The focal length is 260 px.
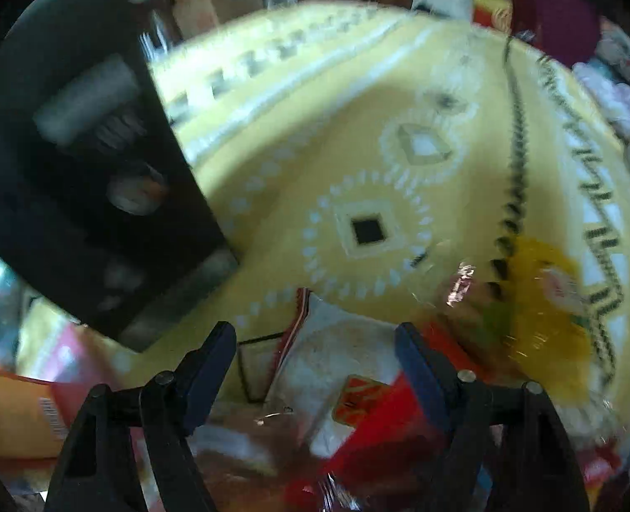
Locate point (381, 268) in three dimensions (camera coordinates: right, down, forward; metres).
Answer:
(0.037, 0.007, 0.137)

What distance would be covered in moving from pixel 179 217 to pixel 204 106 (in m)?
0.214

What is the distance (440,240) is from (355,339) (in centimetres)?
7.9

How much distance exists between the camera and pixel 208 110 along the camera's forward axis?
232 mm

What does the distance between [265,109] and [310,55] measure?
0.521ft

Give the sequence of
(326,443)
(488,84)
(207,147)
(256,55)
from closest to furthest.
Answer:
(326,443) < (207,147) < (488,84) < (256,55)

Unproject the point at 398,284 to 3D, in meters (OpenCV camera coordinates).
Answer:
(0.045, 0.016, 0.132)

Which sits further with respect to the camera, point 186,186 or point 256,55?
point 256,55

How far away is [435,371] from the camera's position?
0.236ft

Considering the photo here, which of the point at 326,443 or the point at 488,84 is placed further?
the point at 488,84

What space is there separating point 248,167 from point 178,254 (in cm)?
9.5

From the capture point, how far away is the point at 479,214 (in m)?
0.146

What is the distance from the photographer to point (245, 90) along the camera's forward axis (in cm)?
24.3

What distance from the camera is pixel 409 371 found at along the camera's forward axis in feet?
0.287

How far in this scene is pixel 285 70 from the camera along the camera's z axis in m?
0.259

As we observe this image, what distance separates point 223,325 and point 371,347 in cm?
6.6

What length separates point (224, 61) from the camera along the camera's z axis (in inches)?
12.23

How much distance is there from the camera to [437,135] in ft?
0.593

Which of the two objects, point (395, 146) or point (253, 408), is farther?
point (395, 146)

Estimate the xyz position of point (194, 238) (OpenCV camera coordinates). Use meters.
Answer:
(-0.061, -0.009, 0.120)

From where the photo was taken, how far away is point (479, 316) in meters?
0.110

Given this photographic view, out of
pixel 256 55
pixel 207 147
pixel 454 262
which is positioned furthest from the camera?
pixel 256 55

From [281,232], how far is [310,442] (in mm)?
118
